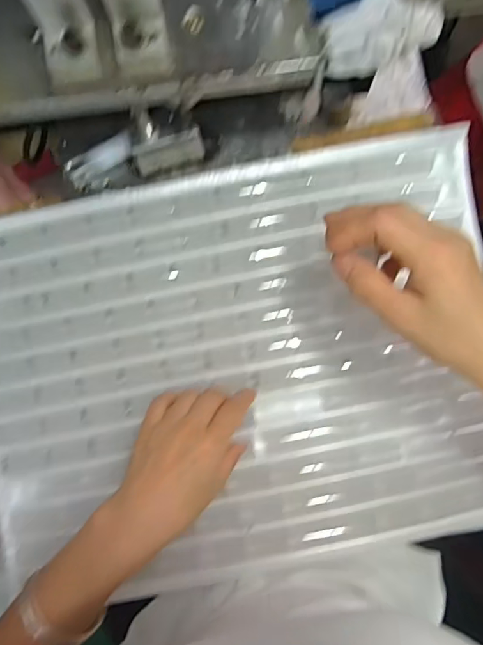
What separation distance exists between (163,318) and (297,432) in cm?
15.2

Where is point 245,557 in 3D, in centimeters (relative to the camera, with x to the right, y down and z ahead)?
(0.4, 20.3, 39.8)

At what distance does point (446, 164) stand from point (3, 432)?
452mm

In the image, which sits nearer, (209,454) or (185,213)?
(209,454)

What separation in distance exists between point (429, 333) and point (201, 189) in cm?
24.0

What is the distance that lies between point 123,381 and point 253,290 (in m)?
0.136

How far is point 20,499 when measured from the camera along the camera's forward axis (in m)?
0.406

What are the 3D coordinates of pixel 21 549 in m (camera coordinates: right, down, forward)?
(-0.189, 0.195, 0.400)

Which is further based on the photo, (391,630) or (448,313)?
(448,313)

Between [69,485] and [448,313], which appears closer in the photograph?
[448,313]

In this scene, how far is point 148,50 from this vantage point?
316 millimetres

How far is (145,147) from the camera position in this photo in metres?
0.398

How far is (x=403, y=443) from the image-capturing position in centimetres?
40.6

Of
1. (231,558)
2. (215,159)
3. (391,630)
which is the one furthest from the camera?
(215,159)

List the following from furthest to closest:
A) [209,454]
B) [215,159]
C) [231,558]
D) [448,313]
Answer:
[215,159] → [231,558] → [209,454] → [448,313]

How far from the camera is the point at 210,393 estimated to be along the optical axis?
1.233 ft

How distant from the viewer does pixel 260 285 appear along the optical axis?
1.397 ft

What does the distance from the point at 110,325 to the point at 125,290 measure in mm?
33

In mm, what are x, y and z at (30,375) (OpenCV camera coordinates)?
(-182, 48, 418)

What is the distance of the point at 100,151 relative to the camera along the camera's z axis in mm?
429

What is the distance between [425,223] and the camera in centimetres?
28.3

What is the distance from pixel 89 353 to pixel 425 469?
0.998ft

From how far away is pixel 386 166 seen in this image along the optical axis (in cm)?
43.2
